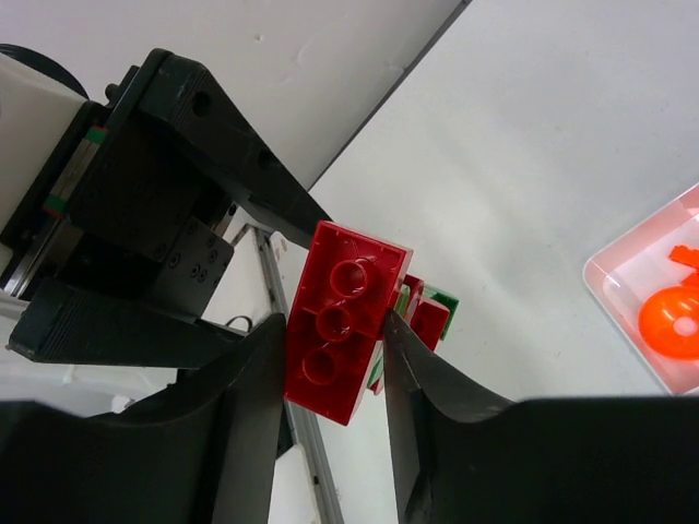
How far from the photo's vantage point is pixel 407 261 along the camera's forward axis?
15.1 centimetres

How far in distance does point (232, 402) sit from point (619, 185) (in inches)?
14.42

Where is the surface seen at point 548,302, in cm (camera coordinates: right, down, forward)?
(16.3, 3.1, 35.6)

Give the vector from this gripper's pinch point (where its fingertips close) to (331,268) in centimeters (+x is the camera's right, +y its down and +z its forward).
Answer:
(-0.2, -1.8, 0.1)

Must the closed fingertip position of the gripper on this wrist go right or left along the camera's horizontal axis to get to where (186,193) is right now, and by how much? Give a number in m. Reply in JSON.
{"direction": "left", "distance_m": 0.059}

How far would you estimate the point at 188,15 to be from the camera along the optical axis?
52.8 cm

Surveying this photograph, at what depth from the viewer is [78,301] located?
0.398ft

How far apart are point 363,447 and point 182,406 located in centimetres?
41.8

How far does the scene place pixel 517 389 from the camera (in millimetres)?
353

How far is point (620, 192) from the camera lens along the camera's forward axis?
1.115 feet

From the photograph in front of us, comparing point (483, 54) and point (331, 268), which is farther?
point (483, 54)

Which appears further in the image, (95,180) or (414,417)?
(95,180)

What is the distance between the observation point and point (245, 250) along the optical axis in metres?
0.769

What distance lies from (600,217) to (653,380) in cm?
13.0

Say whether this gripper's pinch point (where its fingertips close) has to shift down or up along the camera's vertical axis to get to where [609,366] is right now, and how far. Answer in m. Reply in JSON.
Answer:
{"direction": "down", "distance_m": 0.054}

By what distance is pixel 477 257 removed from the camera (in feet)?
1.376

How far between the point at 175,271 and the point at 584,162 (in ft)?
1.134

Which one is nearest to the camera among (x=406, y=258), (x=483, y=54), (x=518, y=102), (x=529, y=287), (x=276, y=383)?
(x=276, y=383)

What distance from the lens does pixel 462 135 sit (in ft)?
1.578

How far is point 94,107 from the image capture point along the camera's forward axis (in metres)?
0.130

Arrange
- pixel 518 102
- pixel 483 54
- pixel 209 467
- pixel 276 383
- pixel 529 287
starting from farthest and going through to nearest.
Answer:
pixel 483 54, pixel 518 102, pixel 529 287, pixel 276 383, pixel 209 467

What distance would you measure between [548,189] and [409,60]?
38.9 centimetres

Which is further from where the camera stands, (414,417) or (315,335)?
(315,335)

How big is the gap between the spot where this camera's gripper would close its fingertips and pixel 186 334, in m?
0.053

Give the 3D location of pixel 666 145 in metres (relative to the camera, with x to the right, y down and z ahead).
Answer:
(0.241, -0.091, 0.326)

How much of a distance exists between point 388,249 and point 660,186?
0.287 metres

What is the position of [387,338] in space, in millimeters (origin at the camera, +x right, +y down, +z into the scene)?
(10, 21, 124)
